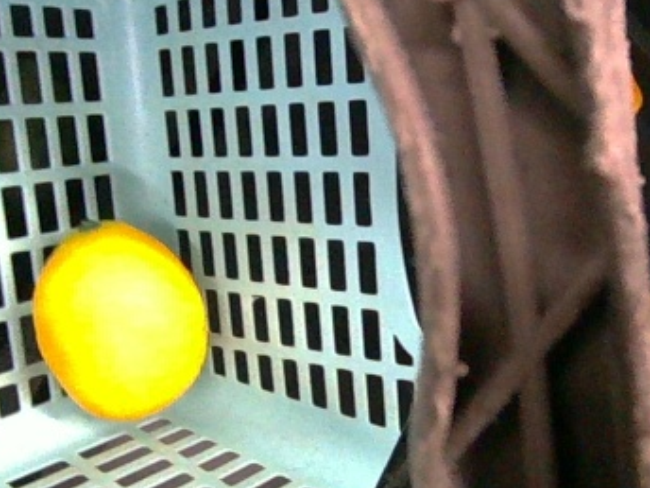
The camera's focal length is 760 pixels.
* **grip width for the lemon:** 6.5 centimeters
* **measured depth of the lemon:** 28.8 centimeters
